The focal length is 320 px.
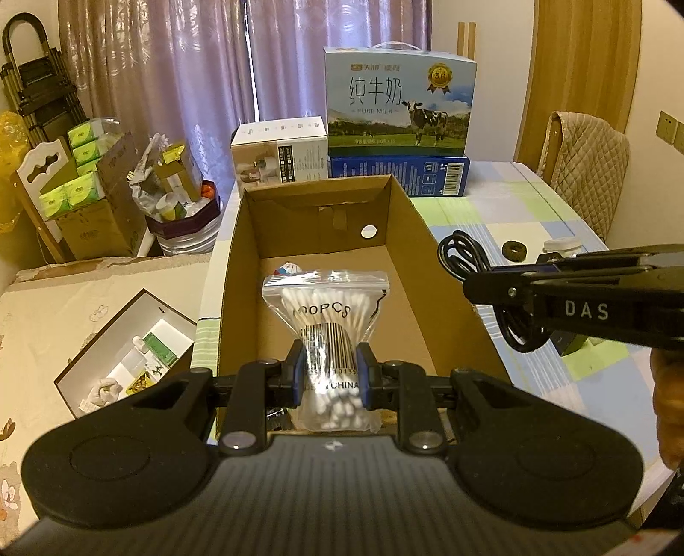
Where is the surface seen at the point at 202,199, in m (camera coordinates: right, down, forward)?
(-0.481, -0.263, 1.087)

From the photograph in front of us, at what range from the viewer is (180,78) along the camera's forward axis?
4.013 feet

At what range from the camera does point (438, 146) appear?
0.561 metres

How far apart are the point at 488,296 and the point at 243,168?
1.714ft

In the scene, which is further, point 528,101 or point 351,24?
point 351,24

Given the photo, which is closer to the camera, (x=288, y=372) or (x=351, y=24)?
(x=288, y=372)

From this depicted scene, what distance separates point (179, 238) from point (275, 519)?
1.160 metres

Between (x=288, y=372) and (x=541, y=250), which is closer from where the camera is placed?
(x=288, y=372)

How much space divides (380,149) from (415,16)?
3.647 ft

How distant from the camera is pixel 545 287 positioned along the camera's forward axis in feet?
0.358

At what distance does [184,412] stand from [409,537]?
5.9 centimetres

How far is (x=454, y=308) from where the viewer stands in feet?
0.948

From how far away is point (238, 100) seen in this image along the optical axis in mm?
1362

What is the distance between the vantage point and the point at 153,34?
103.0cm

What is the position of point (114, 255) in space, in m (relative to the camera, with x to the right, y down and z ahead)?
(-0.811, -0.054, 0.980)

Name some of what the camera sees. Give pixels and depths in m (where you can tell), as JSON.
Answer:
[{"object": "milk carton box", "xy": [399, 99], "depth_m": 0.496}, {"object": "open tray", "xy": [125, 347], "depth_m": 0.656}, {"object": "open cardboard box", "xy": [240, 265]}, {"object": "cable", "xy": [462, 252]}, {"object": "white box", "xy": [280, 147], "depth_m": 0.553}]

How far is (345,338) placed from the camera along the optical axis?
146 millimetres

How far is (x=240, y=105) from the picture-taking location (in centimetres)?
137.8
